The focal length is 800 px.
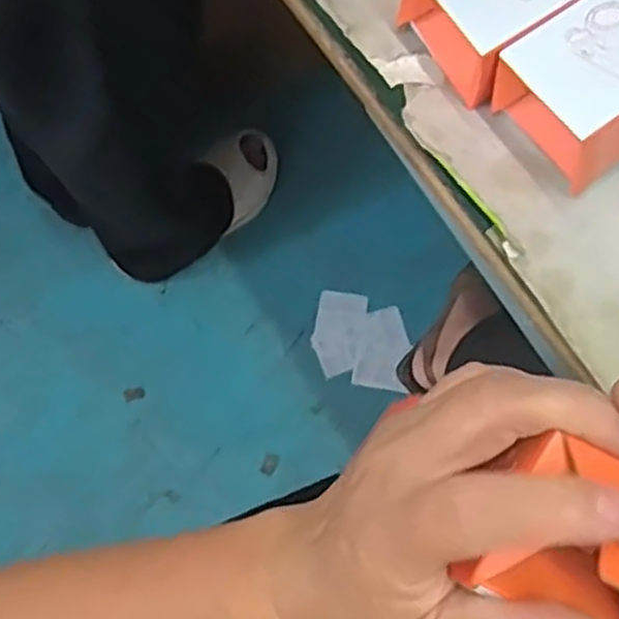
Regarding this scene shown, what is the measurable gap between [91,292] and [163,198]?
354 millimetres

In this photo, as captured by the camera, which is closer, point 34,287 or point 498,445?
point 498,445

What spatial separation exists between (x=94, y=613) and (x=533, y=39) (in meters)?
0.314

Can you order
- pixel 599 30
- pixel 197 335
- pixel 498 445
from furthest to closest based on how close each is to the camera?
pixel 197 335 > pixel 599 30 > pixel 498 445

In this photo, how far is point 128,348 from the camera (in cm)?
121.7

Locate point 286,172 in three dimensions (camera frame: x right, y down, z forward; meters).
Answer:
(-0.034, -0.210, 1.232)

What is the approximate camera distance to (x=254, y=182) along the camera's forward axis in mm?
1237

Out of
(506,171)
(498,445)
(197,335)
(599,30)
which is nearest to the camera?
(498,445)

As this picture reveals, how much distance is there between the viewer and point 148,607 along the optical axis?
0.969ft

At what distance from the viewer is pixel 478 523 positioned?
0.204 meters

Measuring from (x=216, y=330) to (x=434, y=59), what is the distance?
32.08 inches

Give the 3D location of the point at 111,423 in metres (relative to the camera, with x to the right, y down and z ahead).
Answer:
(-0.289, 0.167, 1.188)

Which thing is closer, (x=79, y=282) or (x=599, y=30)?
(x=599, y=30)

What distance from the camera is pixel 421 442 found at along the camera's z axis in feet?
0.789

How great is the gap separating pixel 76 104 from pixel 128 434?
0.631 metres

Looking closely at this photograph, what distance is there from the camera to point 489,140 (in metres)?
0.423

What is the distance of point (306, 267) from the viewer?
119.8 cm

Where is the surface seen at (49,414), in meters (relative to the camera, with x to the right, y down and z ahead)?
(-0.382, 0.155, 1.198)

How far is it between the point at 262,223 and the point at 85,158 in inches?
19.37

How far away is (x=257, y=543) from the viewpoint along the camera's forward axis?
0.969 ft

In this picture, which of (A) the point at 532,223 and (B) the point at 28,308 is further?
(B) the point at 28,308

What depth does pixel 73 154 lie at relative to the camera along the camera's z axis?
74.6 cm

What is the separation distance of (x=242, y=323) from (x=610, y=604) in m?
0.996
